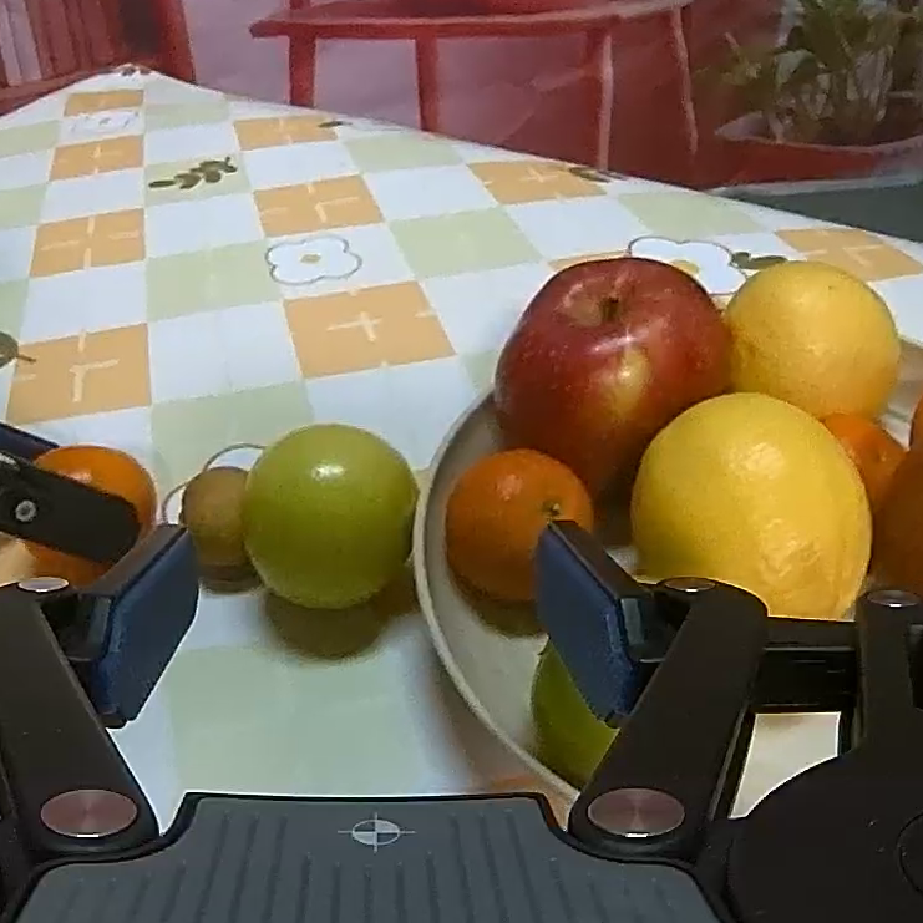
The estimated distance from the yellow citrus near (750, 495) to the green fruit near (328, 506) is 9.7cm.
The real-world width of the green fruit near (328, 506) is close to 4.2cm.
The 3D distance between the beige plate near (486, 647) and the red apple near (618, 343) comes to 8.2cm.
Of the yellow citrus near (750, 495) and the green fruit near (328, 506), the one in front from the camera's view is the yellow citrus.
